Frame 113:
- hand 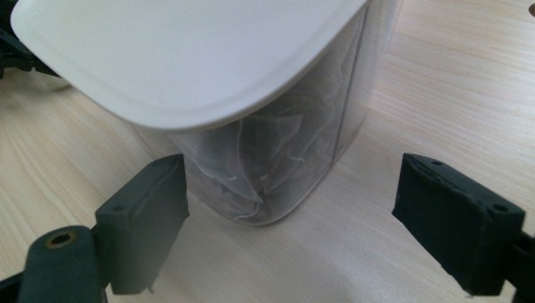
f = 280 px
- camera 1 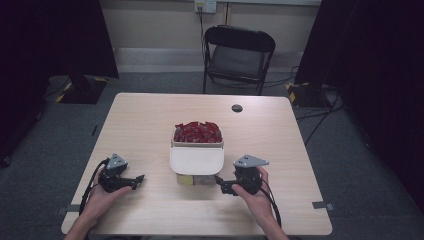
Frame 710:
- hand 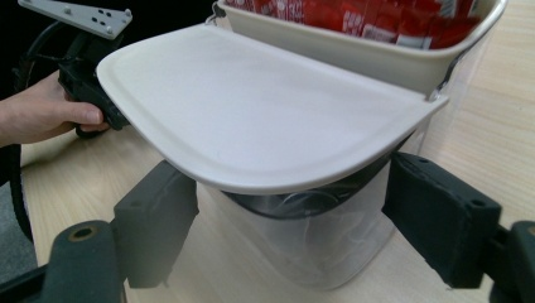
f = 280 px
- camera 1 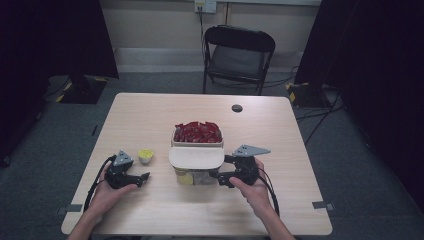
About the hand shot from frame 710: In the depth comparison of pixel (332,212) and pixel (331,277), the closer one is pixel (332,212).
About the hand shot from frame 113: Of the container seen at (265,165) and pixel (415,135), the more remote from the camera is pixel (415,135).
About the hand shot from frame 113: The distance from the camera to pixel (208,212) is 18.1 centimetres.
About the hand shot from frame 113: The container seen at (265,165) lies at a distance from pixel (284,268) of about 7.2 centimetres.
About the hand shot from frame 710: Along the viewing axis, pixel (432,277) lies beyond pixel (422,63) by 6.8 centimetres.
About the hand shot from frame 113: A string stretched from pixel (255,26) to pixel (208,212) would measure 12.4 centimetres.
